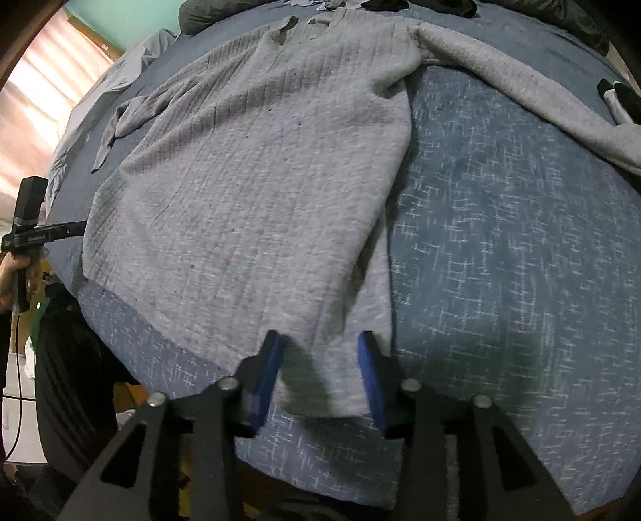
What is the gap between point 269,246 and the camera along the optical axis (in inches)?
6.85

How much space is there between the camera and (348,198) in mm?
165

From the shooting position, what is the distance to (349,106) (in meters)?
0.194

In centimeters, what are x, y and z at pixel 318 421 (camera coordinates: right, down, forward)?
(-0.1, 9.2, 13.6)

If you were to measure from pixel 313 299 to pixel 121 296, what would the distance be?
242mm

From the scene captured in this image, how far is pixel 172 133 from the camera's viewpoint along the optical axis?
0.846 feet

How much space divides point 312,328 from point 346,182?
0.107 meters

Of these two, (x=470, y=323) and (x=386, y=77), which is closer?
(x=470, y=323)

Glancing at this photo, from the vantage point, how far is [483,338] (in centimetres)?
12.1

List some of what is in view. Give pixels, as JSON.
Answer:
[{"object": "curtained window", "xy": [36, 92]}]

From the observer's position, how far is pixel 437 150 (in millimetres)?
172

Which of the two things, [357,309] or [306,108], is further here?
[306,108]

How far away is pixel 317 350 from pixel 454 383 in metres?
0.086

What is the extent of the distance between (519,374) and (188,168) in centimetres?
35.9

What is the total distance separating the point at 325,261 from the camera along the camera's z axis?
0.496 feet

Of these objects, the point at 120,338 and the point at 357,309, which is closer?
the point at 357,309

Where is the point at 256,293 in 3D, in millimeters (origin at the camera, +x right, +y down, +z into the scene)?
(-44, 13, 165)

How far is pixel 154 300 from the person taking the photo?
19.6 centimetres
